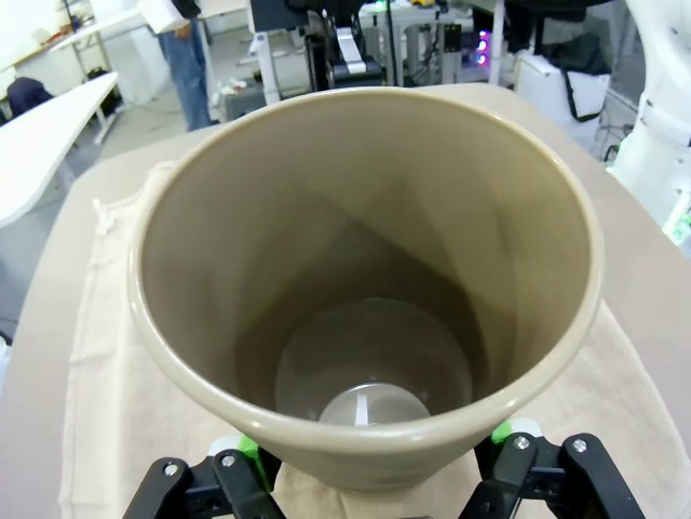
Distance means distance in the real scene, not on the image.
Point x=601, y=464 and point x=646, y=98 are 53 cm apart.
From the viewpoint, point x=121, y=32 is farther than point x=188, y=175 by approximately 220 cm.
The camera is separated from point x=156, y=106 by 279 cm.
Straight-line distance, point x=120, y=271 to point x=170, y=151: 19 cm.
